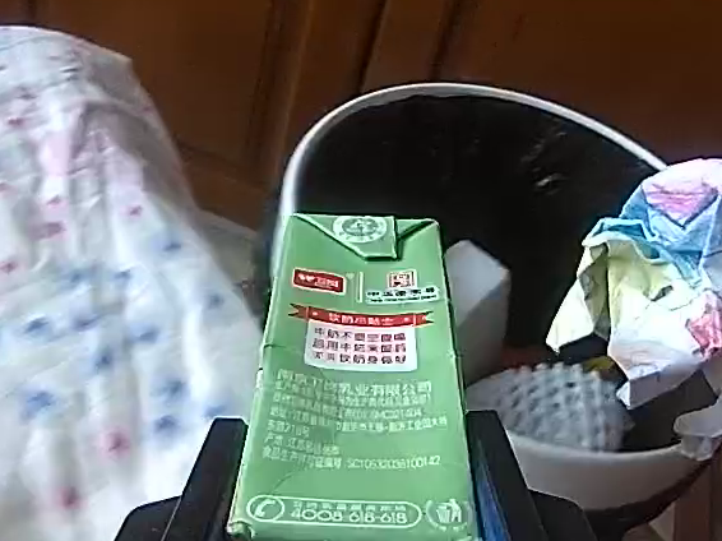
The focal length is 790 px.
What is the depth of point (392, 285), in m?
0.14
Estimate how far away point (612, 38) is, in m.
0.66
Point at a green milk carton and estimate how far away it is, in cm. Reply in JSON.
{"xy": [353, 518], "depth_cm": 9.5}
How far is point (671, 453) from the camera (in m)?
0.22
